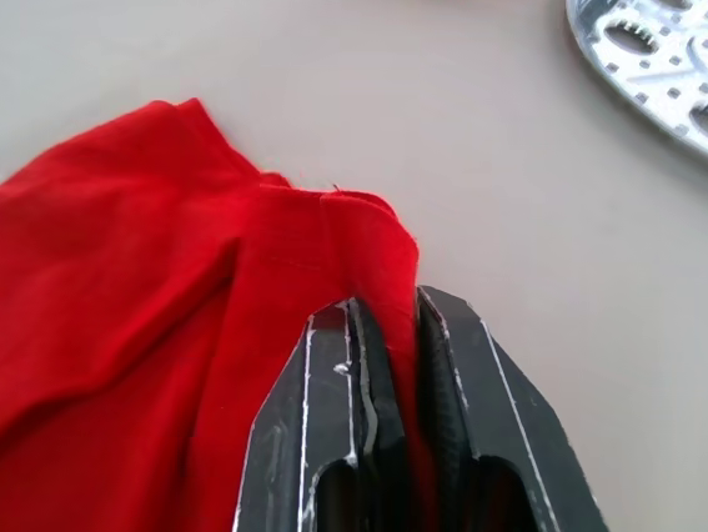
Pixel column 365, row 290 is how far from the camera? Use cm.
8.8cm
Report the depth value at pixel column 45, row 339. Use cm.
10.6cm
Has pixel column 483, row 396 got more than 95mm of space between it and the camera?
no
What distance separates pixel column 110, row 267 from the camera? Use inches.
4.6in
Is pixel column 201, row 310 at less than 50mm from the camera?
no
